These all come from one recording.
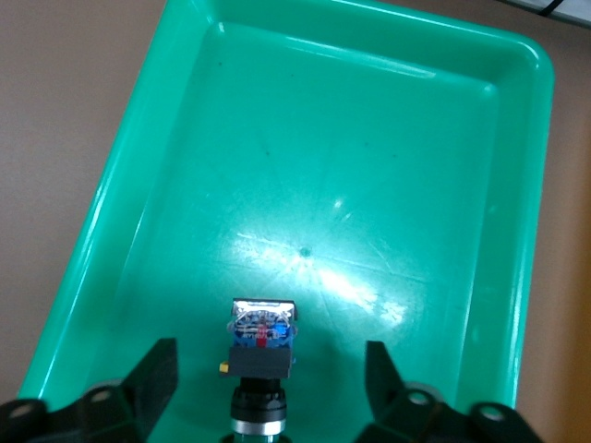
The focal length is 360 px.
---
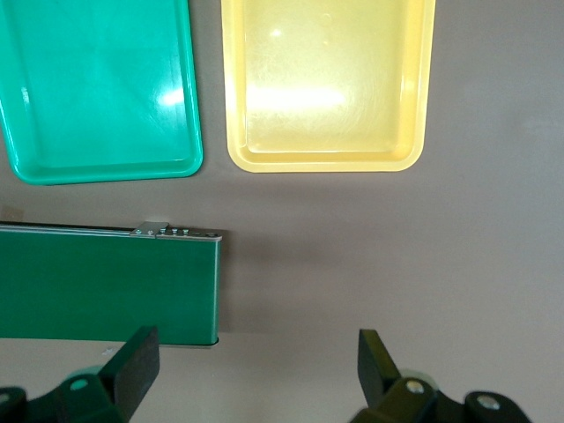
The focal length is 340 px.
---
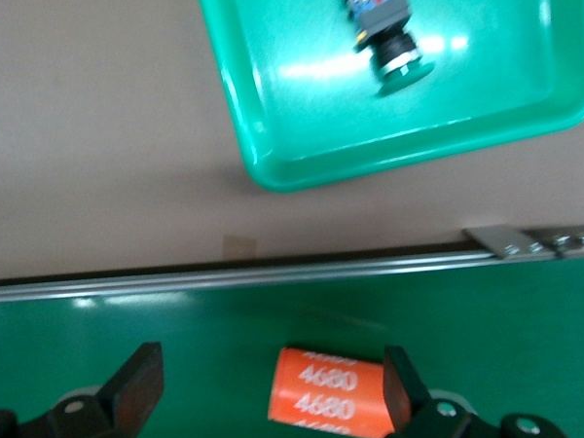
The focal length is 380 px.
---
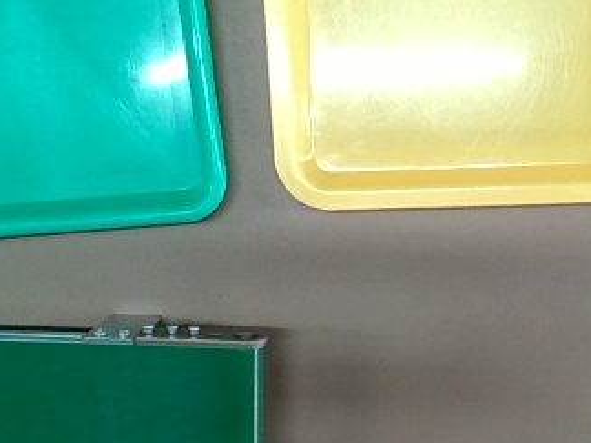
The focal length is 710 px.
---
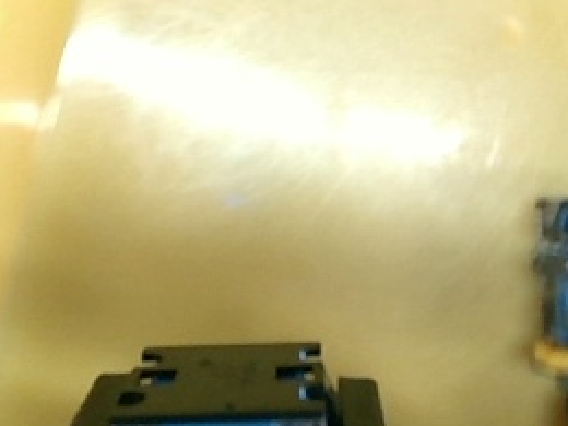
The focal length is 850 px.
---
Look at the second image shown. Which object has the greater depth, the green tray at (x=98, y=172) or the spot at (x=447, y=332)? The spot at (x=447, y=332)
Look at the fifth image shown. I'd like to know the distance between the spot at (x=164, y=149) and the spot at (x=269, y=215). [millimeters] Approx. 30 millimeters
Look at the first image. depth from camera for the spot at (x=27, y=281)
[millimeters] Approx. 218 millimeters
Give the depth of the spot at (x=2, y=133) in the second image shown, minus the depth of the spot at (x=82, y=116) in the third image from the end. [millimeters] 145 millimeters
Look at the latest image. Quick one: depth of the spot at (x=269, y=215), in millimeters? Approx. 209 millimeters
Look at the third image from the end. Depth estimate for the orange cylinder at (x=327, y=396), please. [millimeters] Approx. 242 millimeters
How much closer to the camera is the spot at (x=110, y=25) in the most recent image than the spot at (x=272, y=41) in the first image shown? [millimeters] 51 millimeters
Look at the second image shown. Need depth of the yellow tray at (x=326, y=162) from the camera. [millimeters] Approx. 469 millimeters
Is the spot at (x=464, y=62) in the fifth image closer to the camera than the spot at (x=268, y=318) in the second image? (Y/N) Y
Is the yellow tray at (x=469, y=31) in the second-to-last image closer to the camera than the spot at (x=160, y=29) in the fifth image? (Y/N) N
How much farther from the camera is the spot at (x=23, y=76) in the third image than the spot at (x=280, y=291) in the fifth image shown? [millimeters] 100 millimeters
